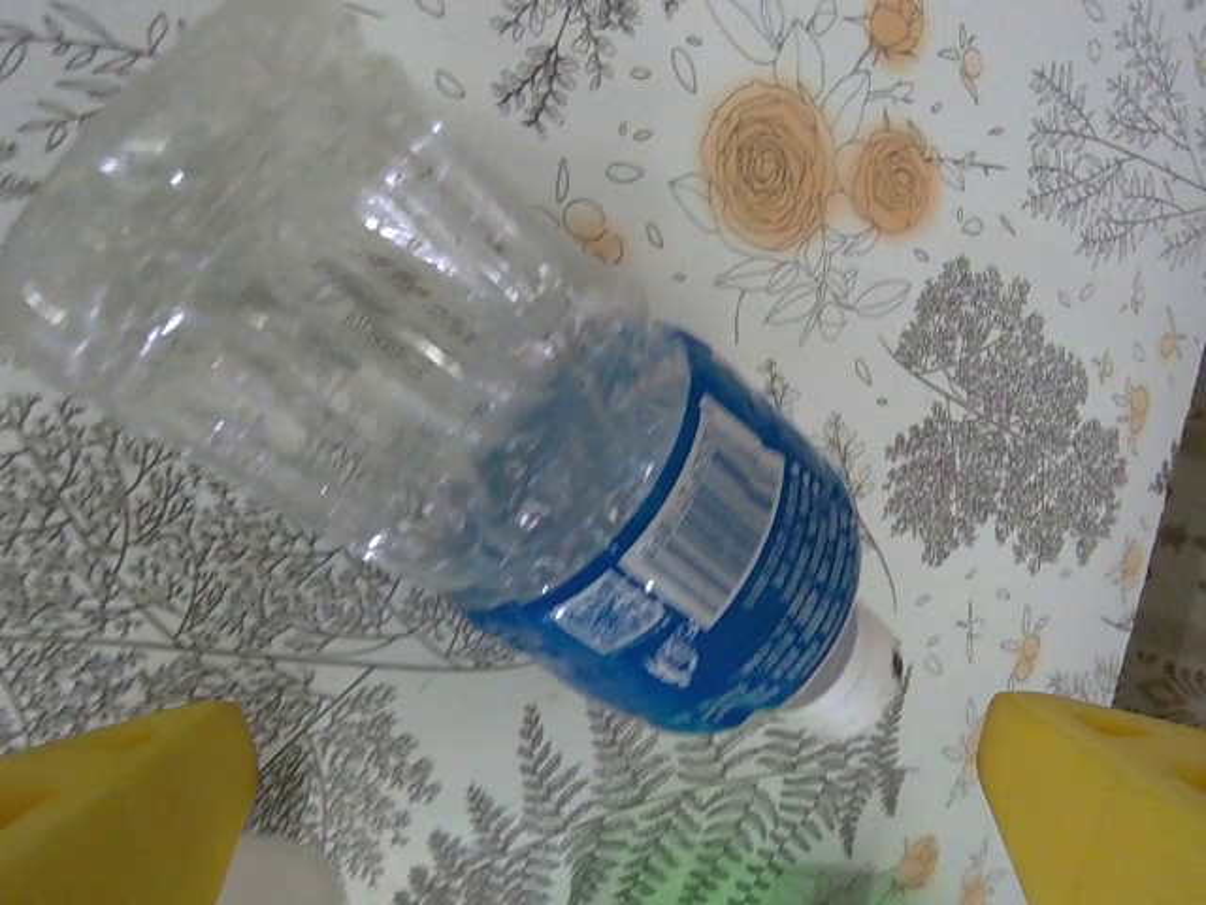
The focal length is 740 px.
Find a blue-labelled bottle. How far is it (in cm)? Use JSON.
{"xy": [260, 264], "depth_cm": 13.0}
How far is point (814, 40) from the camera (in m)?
0.177
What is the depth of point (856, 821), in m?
0.222
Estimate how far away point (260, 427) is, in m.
0.134
